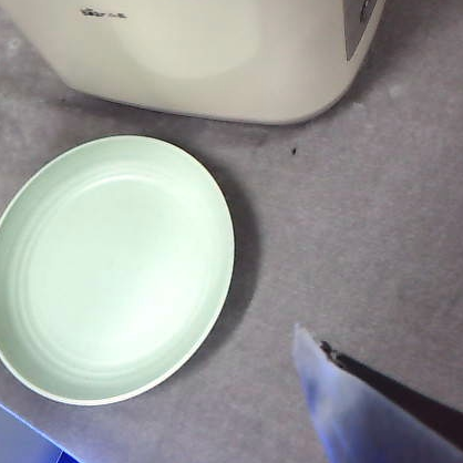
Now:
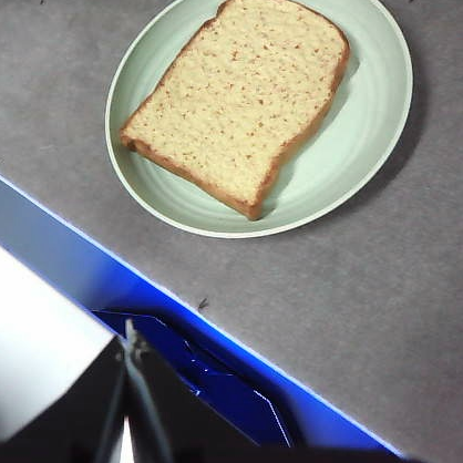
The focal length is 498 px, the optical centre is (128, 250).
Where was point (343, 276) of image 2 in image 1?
[272, 448]
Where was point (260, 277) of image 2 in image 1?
[192, 454]
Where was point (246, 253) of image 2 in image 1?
[175, 426]
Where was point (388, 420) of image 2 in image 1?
out of view
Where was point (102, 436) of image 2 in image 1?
on the gripper
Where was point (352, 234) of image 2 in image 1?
[274, 399]
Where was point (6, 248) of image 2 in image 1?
out of view
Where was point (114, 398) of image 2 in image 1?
on the gripper
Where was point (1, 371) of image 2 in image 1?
out of view
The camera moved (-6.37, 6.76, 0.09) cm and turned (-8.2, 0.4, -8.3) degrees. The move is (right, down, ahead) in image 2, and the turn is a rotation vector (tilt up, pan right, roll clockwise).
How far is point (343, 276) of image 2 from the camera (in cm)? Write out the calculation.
Match in image 1: (272, 448)
Lens distortion: small
Corrected for the turn = (272, 448) rotated by (8.2, -0.4, 8.3) degrees = (238, 387)
Shift in y = 387 - 276 = 111 px
Pixels from centre = 387 - 250 = 137 px
Depth = (focal length * move down - pixels from centre * move ahead) / shift = (498 * 6.76 - 137 * 0.09) / 111 = (3366.48 - 12.33) / 111 = 3354.15 / 111 = 30.2 cm
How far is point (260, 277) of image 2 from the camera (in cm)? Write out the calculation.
Match in image 1: (192, 454)
Lens distortion: small
Corrected for the turn = (192, 454) rotated by (8.2, -0.4, 8.3) degrees = (162, 381)
Shift in y = 381 - 277 = 104 px
Pixels from centre = 381 - 250 = 131 px
Depth = (focal length * move down - pixels from centre * move ahead) / shift = (498 * 6.76 - 131 * 0.09) / 104 = (3366.48 - 11.79) / 104 = 3354.69 / 104 = 32.3 cm
